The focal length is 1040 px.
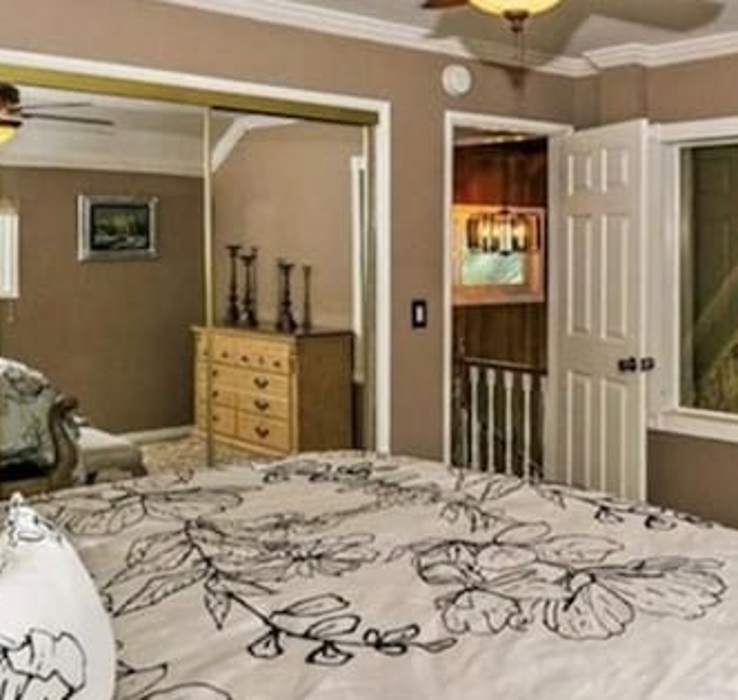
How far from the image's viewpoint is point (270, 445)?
4211 mm

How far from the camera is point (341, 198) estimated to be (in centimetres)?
428

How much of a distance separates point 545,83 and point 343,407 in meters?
1.86

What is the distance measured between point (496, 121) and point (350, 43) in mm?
880

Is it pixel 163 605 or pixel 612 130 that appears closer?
pixel 163 605

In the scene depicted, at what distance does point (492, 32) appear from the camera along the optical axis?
172 inches

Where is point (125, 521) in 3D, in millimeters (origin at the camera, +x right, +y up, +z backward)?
(-560, -389, -2471)

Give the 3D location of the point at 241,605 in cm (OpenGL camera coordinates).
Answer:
(-23, -45, -191)

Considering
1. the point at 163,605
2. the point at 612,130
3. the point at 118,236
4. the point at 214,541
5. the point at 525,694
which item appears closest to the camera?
the point at 525,694

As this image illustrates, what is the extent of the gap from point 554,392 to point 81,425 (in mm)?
2413

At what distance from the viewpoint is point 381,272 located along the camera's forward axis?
14.2ft

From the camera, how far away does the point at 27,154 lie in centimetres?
343

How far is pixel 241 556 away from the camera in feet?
7.19

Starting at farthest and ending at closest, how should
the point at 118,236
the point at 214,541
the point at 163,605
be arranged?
the point at 118,236
the point at 214,541
the point at 163,605

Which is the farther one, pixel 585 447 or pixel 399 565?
pixel 585 447

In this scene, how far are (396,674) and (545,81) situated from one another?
3.77 metres

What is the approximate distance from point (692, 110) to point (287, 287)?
2033mm

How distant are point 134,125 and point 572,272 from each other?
2258 mm

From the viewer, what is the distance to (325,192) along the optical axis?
13.9ft

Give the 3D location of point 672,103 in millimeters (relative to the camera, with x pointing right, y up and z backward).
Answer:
(1413, 1148, -4678)

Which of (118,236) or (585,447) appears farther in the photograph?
(585,447)

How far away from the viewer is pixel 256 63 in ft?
12.7

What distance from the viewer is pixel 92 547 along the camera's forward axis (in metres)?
2.27
